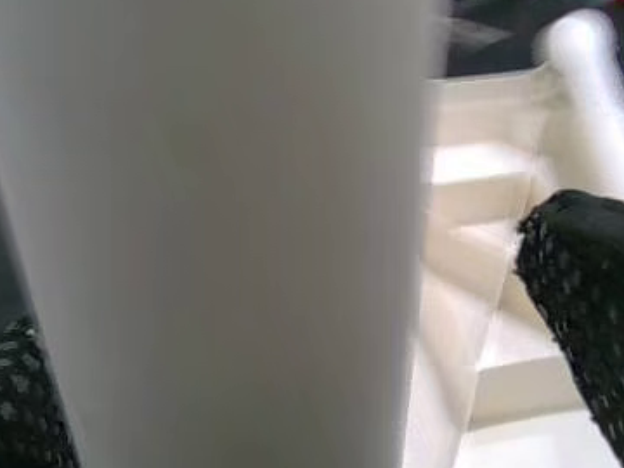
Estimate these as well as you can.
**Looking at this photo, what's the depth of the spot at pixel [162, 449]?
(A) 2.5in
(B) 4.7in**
A

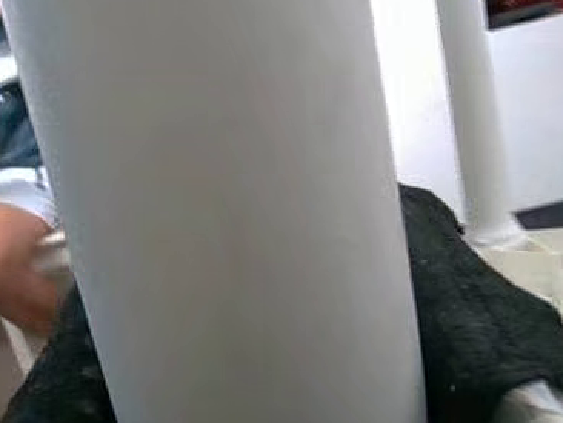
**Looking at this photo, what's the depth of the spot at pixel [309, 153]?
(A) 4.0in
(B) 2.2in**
B

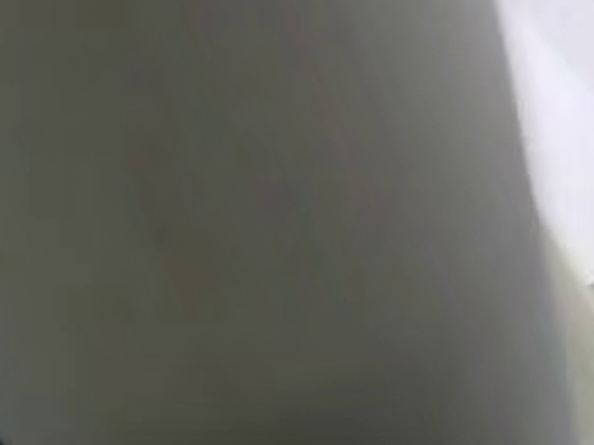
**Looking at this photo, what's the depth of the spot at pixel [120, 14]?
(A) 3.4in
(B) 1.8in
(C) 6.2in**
B

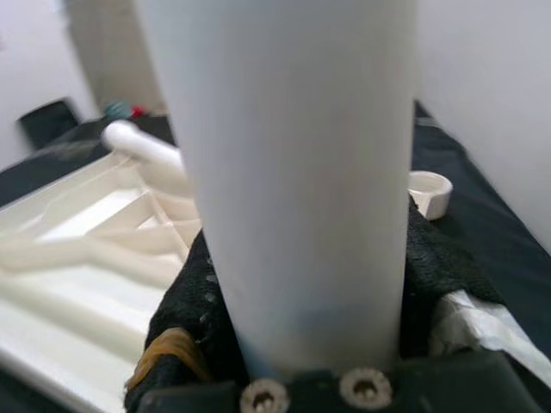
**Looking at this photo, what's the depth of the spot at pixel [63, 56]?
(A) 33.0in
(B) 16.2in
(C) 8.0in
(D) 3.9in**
A

